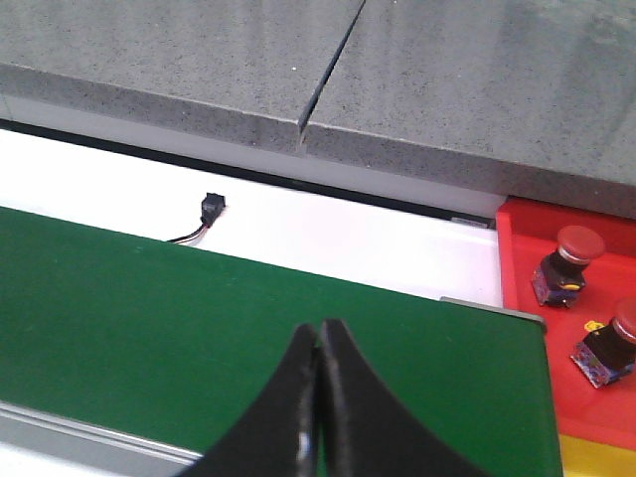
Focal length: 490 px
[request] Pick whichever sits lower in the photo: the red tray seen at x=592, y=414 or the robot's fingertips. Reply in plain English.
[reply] In the photo, the red tray seen at x=592, y=414 appears lower than the robot's fingertips.
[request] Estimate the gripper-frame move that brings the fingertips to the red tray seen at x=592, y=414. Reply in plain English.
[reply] 8.4 inches right, 8.0 inches down and 8.4 inches forward from the fingertips.
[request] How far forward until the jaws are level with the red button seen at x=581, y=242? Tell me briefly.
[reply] Still 11.4 inches.
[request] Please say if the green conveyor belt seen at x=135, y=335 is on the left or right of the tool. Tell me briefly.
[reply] Should be left.
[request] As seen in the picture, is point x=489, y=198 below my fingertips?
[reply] No.
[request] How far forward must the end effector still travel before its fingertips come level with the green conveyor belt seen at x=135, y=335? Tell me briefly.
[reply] Still 7.3 inches.
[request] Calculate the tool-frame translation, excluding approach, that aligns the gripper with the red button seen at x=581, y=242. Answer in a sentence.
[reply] Aligning the claw with the red button seen at x=581, y=242 in gripper coordinates takes 8.7 inches right and 3.5 inches down.
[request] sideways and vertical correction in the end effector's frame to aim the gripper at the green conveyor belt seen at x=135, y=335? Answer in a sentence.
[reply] To center the green conveyor belt seen at x=135, y=335 on the tool axis, the gripper moves 4.9 inches left and 4.4 inches down.
